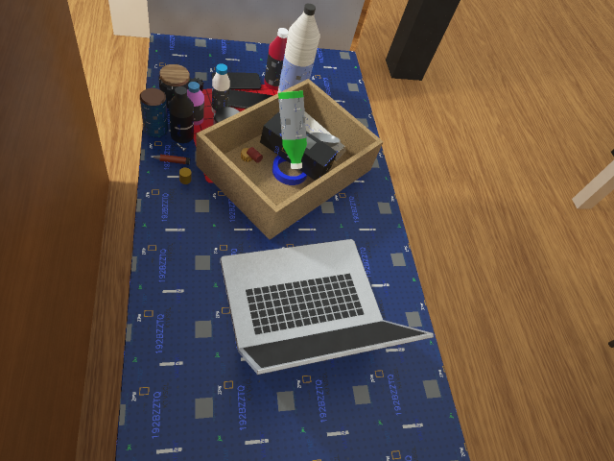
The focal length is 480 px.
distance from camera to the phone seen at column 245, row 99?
approximately 1.45 meters

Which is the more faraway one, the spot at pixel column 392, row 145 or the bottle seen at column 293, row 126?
the spot at pixel column 392, row 145

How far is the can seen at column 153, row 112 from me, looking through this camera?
approximately 1.24 meters

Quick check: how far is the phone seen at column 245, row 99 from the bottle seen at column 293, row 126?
approximately 0.34 meters

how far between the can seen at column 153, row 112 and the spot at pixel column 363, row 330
approximately 0.77 meters

